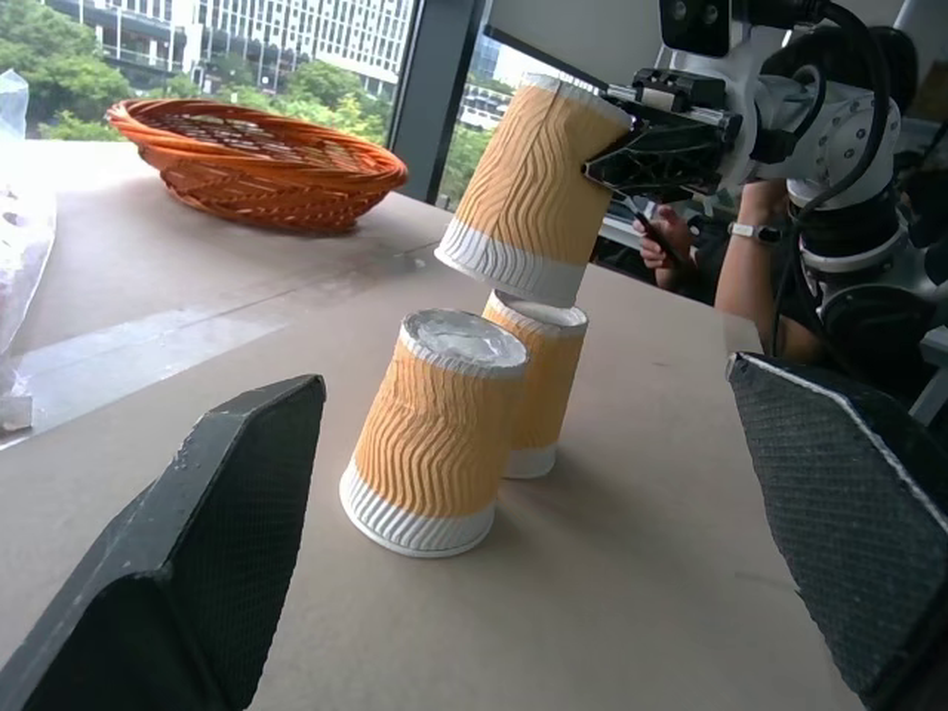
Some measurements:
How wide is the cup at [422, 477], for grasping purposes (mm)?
It measures about 60 millimeters.
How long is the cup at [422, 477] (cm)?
I'd put the cup at [422, 477] at 10.3 centimeters.
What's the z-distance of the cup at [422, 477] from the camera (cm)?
That's 23.1 centimeters.
